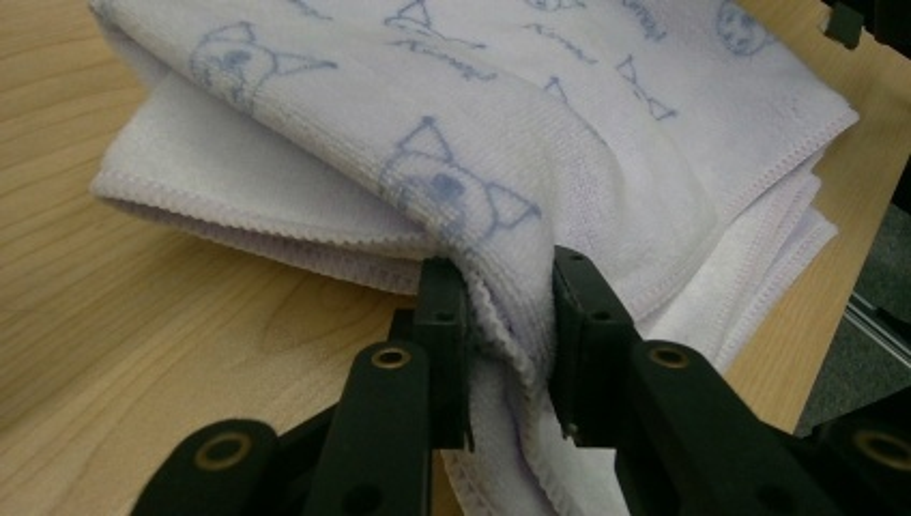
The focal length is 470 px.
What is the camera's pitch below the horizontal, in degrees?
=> approximately 59°
